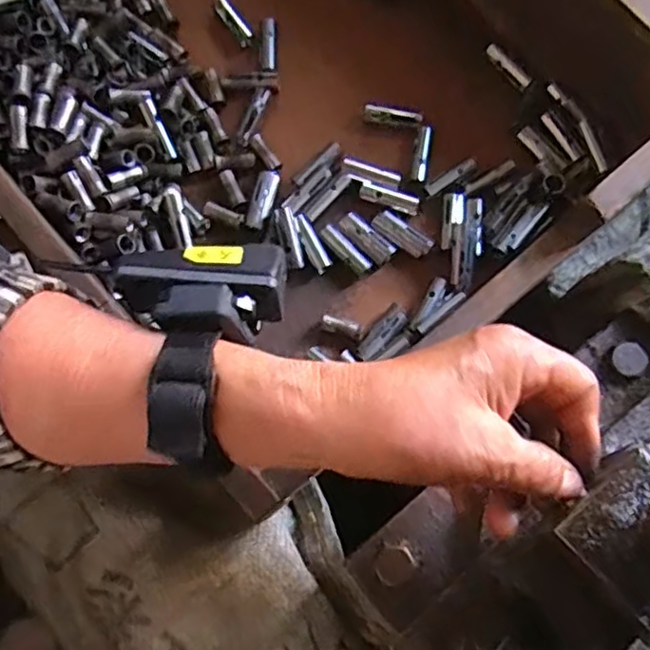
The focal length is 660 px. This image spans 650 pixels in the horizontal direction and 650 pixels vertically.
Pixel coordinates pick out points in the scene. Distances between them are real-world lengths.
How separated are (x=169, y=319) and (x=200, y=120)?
19.5 centimetres

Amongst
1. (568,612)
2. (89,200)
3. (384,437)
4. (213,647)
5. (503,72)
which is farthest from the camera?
(503,72)

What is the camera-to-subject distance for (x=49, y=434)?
27.5cm

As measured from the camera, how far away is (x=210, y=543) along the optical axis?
1.237 ft

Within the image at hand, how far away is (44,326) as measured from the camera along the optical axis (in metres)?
0.272

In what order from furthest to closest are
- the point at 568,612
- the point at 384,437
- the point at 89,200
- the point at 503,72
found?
the point at 503,72, the point at 89,200, the point at 568,612, the point at 384,437

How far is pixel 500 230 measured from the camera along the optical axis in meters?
0.396

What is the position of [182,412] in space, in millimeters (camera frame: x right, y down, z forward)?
(-54, 34, 255)

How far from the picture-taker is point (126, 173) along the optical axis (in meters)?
0.403

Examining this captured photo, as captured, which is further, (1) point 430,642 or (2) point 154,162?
(2) point 154,162

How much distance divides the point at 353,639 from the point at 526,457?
0.159 metres

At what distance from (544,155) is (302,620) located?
30.8 centimetres

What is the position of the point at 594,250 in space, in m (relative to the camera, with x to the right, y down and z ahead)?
(0.177, -0.049, 0.428)

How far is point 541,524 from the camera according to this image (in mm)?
307

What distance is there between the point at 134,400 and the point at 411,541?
0.519 feet

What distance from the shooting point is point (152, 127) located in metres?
0.410

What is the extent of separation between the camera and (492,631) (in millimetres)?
296

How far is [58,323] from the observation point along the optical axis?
0.903ft

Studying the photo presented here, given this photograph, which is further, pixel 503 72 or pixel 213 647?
pixel 503 72

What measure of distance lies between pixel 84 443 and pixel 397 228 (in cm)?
22.0

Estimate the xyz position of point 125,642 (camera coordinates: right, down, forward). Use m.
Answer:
(-0.105, 0.169, 0.352)

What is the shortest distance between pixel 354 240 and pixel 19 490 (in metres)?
0.241
